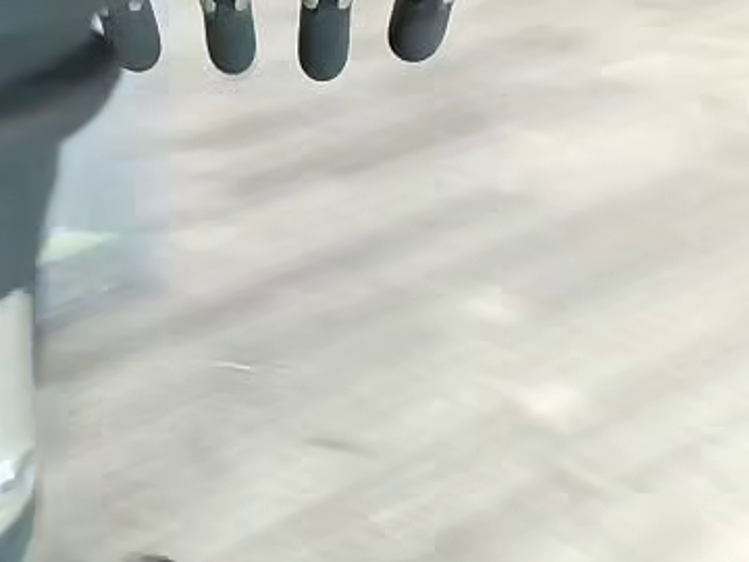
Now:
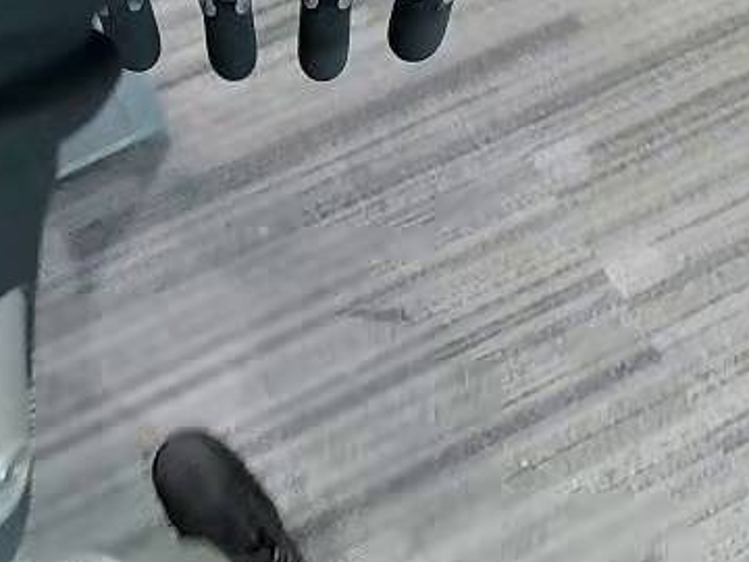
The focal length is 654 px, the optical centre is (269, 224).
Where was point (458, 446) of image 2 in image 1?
out of view
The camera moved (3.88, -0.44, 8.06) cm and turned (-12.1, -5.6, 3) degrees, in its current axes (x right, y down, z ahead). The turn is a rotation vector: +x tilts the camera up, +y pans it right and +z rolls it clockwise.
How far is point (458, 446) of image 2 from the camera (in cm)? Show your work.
In image 1: out of view, so can't triangulate
Depth by eye: about 49.2 cm
